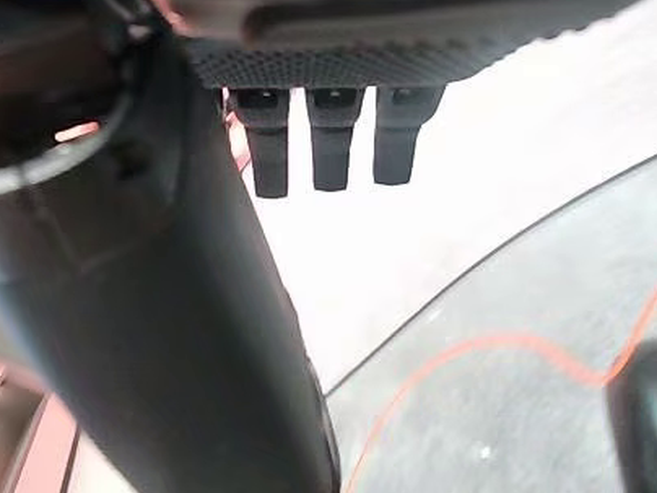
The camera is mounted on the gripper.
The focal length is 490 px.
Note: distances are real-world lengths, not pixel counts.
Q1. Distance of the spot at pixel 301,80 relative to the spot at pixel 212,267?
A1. 1.5 in

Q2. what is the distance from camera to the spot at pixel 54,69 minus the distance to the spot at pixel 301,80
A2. -1.1 in

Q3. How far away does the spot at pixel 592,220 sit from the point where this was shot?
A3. 10.0 in

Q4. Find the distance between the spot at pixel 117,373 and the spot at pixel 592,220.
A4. 9.8 in

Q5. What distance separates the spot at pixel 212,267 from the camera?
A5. 2.4 in

